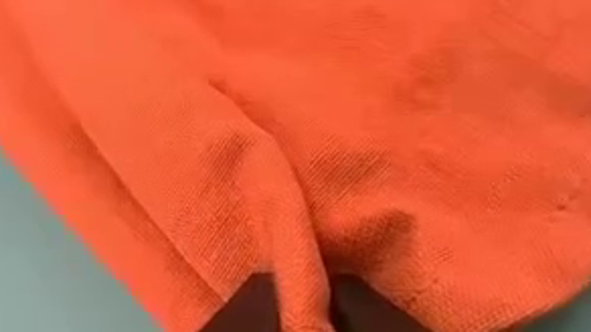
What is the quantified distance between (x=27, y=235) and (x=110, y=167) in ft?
0.132

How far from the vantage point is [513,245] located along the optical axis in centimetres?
12.0

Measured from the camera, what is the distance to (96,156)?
0.145 meters

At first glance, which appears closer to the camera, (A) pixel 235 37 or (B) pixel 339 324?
(B) pixel 339 324

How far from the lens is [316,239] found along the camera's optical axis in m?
0.124

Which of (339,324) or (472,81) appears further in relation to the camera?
(472,81)

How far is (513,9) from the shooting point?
0.426 feet

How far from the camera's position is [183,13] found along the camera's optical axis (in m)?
0.157

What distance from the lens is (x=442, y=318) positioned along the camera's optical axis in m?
0.115

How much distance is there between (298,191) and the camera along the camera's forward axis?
0.126m

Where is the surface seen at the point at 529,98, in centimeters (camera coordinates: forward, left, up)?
(12.7, -4.3, 1.3)

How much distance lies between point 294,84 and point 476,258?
52 millimetres

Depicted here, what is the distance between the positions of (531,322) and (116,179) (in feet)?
0.293

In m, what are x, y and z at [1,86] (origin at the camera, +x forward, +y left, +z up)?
(0.160, 0.075, 0.020)

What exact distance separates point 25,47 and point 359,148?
0.299 feet

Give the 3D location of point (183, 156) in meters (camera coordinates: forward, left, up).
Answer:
(0.134, 0.024, 0.002)

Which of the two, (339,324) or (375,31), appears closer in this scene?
(339,324)

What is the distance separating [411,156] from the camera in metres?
0.129

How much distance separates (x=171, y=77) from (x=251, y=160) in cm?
2.9

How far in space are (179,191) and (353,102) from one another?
0.131ft

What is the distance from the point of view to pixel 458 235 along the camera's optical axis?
12.2 centimetres
